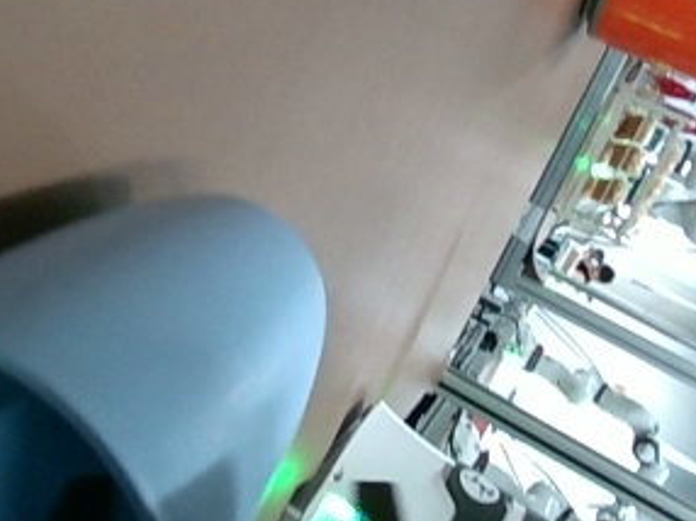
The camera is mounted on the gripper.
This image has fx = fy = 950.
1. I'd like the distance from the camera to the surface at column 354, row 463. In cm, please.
80.3
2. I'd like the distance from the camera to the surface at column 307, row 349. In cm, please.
19.7
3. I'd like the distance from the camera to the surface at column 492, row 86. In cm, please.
63.1
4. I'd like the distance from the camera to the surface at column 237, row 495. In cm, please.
15.3
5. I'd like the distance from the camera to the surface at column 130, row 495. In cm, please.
12.9
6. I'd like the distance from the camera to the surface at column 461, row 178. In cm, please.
70.5
